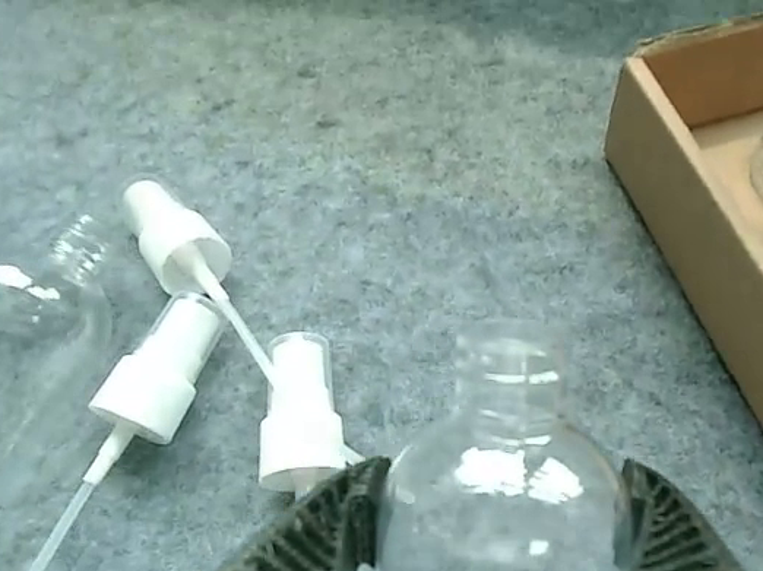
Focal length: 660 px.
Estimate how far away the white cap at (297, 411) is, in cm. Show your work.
Physical size ≈ 1.8 cm
Edge pixels: (268, 411), (335, 411)
Size in the image = 335 - 268 = 67 px
Distance = focal length * physical size / size in the image = 660 * 1.8 / 67 = 17.7 cm
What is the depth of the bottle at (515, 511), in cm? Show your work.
Physical size ≈ 4.3 cm
Edge pixels: (380, 511), (629, 511)
Size in the image = 629 - 380 = 249 px
Distance = focal length * physical size / size in the image = 660 * 4.3 / 249 = 11.4 cm
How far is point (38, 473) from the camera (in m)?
0.187
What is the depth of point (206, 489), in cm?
18.6
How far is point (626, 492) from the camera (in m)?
0.115
